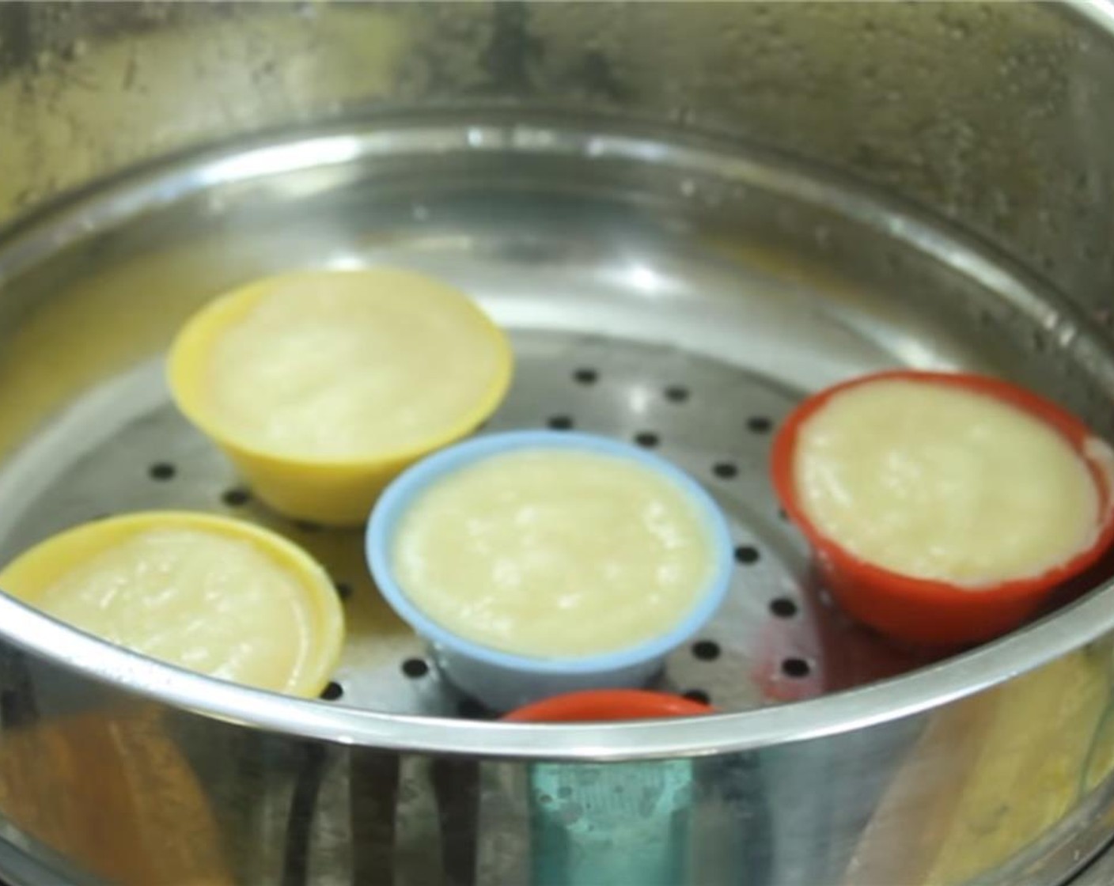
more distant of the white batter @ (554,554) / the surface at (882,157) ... the surface at (882,157)
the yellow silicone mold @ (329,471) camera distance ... 47.9cm
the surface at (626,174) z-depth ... 57.1cm
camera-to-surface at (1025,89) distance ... 51.0cm
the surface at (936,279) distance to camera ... 54.7cm
